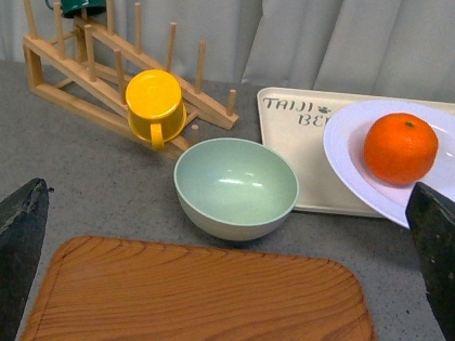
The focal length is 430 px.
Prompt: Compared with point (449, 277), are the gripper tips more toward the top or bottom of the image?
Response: top

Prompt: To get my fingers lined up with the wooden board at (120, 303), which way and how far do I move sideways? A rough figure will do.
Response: left 7 cm

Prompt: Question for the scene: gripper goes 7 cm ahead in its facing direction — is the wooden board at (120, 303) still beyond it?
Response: yes

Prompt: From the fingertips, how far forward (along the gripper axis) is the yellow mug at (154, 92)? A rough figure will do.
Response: 38 cm

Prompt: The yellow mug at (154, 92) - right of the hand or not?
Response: no

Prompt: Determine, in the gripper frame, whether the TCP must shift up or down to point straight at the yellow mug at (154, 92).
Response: down

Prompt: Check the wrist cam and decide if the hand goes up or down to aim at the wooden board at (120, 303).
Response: down

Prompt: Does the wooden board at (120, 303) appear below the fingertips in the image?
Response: yes

